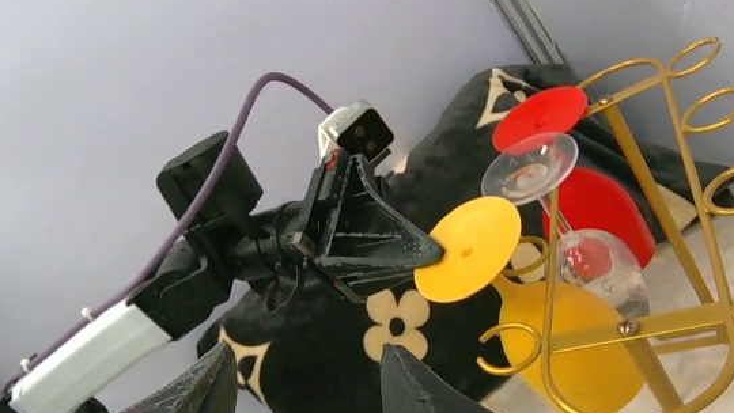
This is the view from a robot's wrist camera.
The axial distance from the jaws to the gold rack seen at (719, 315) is 2 inches.
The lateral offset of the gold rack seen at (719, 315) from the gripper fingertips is 7 inches right.
